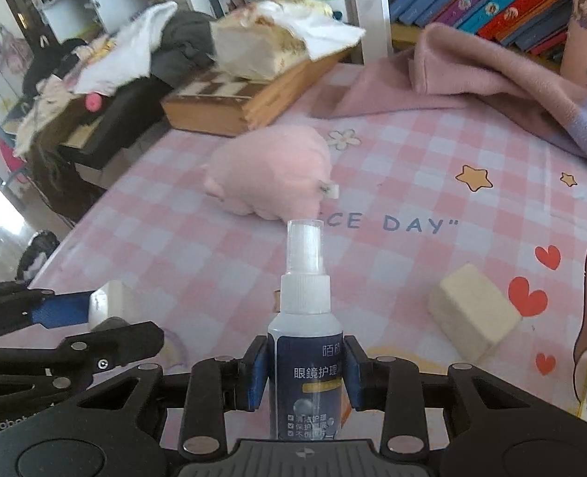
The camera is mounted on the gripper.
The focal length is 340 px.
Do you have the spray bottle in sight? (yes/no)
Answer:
yes
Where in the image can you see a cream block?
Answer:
(473, 315)
